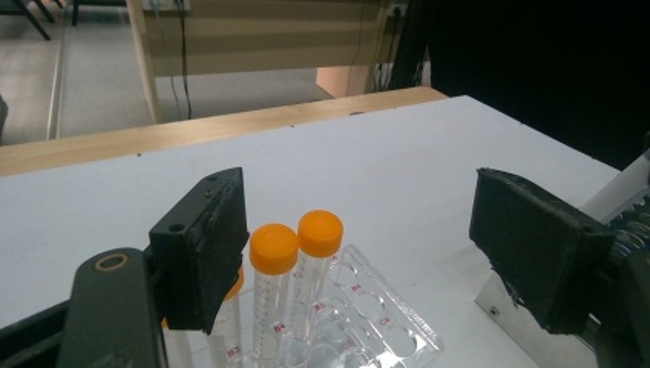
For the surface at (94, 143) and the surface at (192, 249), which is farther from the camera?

surface at (94, 143)

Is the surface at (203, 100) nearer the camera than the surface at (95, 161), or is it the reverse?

surface at (95, 161)

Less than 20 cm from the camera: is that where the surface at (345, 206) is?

no

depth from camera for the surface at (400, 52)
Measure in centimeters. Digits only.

155.1

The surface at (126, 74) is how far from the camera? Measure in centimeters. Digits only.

228.8

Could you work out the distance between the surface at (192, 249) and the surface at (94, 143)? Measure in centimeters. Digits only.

45.1

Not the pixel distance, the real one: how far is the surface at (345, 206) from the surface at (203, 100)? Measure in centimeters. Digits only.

191.2

